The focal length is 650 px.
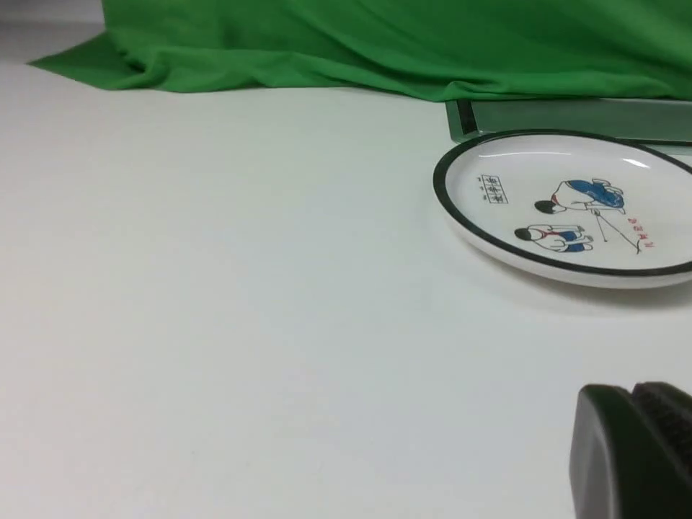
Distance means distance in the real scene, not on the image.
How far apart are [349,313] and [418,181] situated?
0.16m

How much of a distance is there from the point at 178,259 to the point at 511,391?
0.20 metres

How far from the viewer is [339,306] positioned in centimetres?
35.1

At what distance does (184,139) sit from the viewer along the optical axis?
0.52m

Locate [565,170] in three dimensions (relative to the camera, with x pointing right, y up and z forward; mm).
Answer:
(160, 65, 469)

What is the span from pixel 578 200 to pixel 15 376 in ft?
1.14

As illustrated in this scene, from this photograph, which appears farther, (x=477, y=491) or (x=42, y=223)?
(x=42, y=223)

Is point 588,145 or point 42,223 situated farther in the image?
point 588,145

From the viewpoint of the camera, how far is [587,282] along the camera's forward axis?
34.1 cm

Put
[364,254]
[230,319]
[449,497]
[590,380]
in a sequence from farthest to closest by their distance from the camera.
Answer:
[364,254] > [230,319] > [590,380] > [449,497]

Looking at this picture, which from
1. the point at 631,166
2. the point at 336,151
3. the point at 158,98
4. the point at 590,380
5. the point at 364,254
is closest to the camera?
the point at 590,380

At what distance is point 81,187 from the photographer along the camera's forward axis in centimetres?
45.3

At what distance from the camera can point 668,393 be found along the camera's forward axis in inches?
4.18

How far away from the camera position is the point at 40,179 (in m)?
0.46

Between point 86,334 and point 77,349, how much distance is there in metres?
0.01

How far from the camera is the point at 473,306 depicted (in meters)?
0.35

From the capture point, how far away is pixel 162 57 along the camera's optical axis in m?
0.59

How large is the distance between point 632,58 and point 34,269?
52.4 cm

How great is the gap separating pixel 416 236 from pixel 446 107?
0.696ft

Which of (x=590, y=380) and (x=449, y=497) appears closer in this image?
(x=449, y=497)

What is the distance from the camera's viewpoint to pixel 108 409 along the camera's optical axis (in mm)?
292

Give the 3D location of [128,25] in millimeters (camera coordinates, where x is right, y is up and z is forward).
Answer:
(-198, 214, 611)

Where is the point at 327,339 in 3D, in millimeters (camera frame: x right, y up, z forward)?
(-9, -40, 329)
